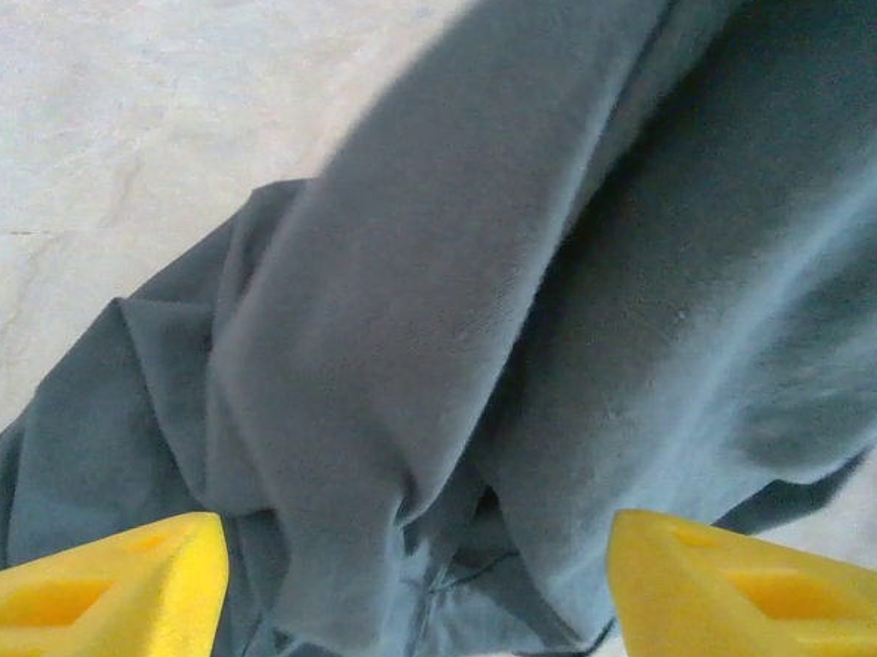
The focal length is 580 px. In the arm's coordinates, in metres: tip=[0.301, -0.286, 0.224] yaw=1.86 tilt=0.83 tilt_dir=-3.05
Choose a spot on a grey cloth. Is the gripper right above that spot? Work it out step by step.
Grey cloth: pixel (578, 284)
Spot straight below the gripper: (365, 540)
Gap right in the picture ≈ 0.038 m
Gap up in the picture ≈ 0.052 m
Picture right, in the arm's axes = (cos(yaw), sin(yaw)) = (cos(1.86), sin(1.86)) = (-0.285, 0.958)
Picture up, in the arm's axes = (-sin(yaw), cos(yaw)) = (-0.958, -0.285)
Move = gap right × picture right + gap up × picture up = 0.038 × (-0.285, 0.958) + 0.052 × (-0.958, -0.285) = (-0.061, 0.022) m
Target = tip + move = (0.301, -0.286) + (-0.061, 0.022) = (0.240, -0.264) m
Length of the move = √((-0.061)² + 0.022²) = 0.065 m
Lined up (within 0.02 m)? 0.065 ≥ 0.02, so no
